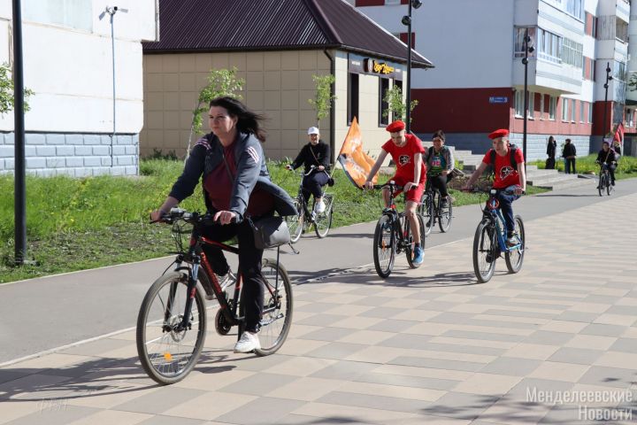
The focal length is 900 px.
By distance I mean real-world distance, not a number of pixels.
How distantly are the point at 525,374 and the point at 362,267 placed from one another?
5.39m

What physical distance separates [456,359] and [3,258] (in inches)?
247

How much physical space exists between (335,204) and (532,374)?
45.0 ft

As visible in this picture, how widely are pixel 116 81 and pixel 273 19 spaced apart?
11.3m

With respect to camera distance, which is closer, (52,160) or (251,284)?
(251,284)

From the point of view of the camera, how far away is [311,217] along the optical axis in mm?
14023

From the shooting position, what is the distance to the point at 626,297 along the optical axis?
8.98m

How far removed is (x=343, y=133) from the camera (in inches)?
1251

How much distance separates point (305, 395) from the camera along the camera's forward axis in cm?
536

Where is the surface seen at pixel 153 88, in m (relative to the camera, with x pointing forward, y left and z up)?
(33.34, 6.10, 4.56)

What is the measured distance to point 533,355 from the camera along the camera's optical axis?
251 inches

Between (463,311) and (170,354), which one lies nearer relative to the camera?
(170,354)

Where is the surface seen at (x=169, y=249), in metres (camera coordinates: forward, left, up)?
(12.16, 2.01, -0.50)

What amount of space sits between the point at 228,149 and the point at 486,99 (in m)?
41.0

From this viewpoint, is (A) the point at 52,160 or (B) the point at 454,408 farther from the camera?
(A) the point at 52,160

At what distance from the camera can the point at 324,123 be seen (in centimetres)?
3136

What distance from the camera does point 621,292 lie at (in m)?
9.26

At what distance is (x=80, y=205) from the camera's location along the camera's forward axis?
13.8 m

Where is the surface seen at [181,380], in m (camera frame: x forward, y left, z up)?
(5.71, 0.87, -1.06)

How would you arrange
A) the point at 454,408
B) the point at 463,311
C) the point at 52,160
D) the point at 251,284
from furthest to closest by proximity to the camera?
the point at 52,160, the point at 463,311, the point at 251,284, the point at 454,408

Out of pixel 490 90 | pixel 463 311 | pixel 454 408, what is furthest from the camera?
pixel 490 90

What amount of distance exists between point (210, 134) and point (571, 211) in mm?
16464

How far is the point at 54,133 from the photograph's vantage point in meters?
20.2
